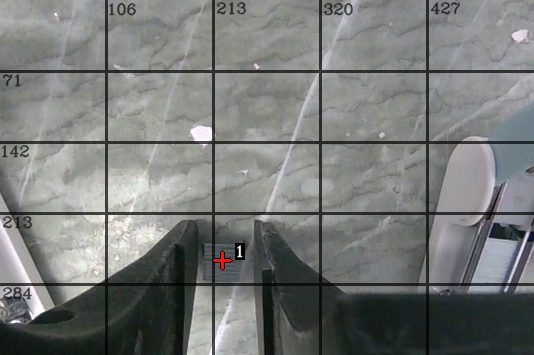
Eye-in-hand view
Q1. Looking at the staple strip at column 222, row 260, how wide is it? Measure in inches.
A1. Around 0.5 in.

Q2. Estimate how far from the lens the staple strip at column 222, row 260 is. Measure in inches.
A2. Around 6.1 in.

